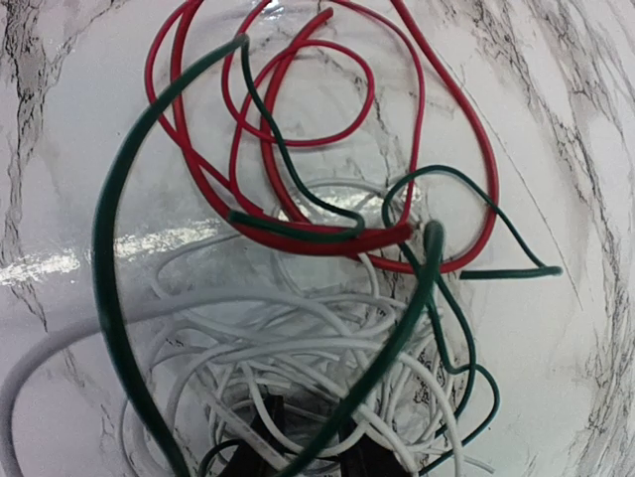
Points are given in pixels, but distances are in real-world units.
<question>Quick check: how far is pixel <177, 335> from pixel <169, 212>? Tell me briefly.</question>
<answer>approx 1.4 in</answer>
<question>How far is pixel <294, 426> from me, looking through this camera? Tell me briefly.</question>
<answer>It's about 3.8 in away.</answer>
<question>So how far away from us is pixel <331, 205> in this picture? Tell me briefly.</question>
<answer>Estimated at 3.9 in.</answer>
